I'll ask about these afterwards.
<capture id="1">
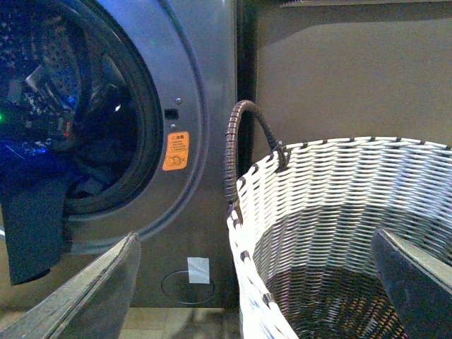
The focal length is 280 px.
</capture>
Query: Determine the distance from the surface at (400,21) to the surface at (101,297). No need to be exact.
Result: 42 centimetres
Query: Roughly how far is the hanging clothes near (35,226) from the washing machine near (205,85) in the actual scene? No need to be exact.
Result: 38 centimetres
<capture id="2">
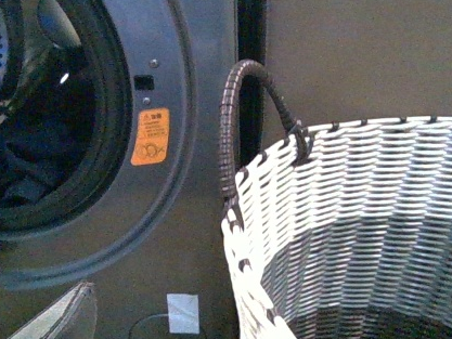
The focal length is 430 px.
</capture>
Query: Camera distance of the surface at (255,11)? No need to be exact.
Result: 38 centimetres
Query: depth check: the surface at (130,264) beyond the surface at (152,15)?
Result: yep
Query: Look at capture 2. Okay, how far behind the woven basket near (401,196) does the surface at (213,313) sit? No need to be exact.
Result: 10 centimetres
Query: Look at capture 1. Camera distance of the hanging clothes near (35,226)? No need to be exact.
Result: 48 centimetres
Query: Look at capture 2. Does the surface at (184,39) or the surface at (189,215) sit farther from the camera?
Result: the surface at (189,215)
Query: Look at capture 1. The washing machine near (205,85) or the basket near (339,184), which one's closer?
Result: the washing machine
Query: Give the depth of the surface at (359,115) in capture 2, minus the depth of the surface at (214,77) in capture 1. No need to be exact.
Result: 7 centimetres
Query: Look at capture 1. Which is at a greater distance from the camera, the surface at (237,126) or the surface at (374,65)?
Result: the surface at (374,65)
